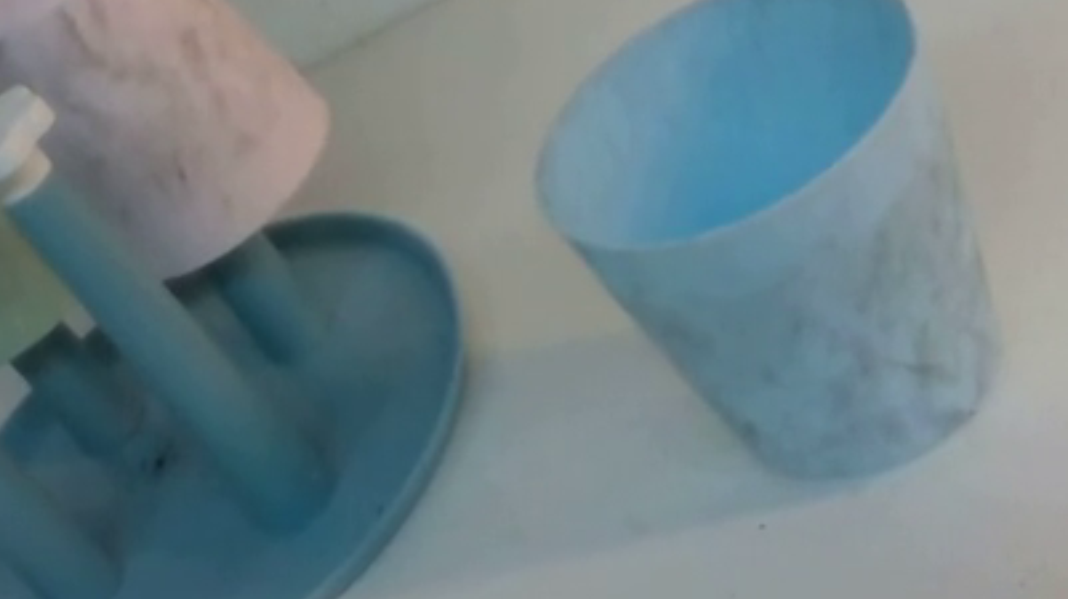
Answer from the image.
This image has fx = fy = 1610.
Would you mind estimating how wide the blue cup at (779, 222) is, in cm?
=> About 7.1 cm, judging by the image.
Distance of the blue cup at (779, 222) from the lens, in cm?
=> I'd estimate 30.1 cm.
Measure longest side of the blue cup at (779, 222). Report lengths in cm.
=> Maybe 10.9 cm.
